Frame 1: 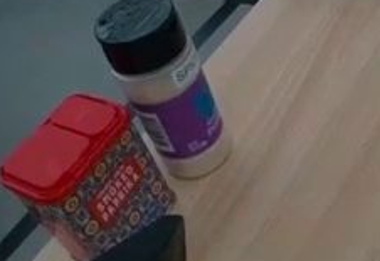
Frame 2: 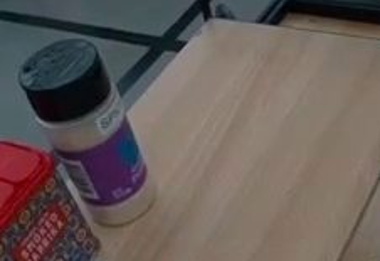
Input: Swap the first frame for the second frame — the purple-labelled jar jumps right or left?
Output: left
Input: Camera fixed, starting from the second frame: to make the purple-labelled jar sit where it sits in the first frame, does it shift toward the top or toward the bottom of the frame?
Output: toward the top
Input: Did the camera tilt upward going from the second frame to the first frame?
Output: no
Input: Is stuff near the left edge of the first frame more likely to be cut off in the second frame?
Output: yes
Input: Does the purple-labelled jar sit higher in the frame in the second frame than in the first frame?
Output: no
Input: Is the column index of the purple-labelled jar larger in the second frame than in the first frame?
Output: no
